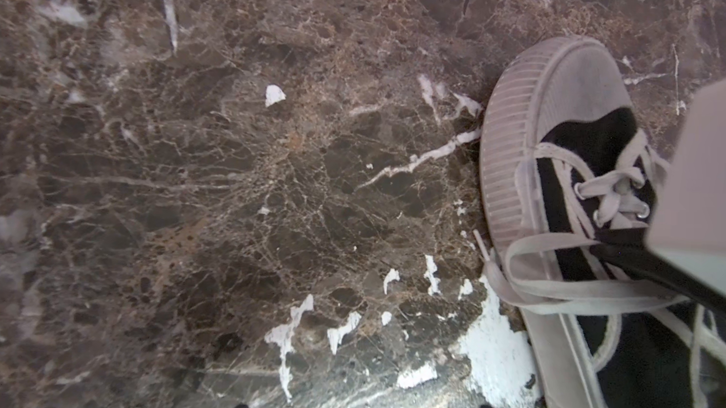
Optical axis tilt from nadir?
22°
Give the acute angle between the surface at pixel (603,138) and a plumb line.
86°
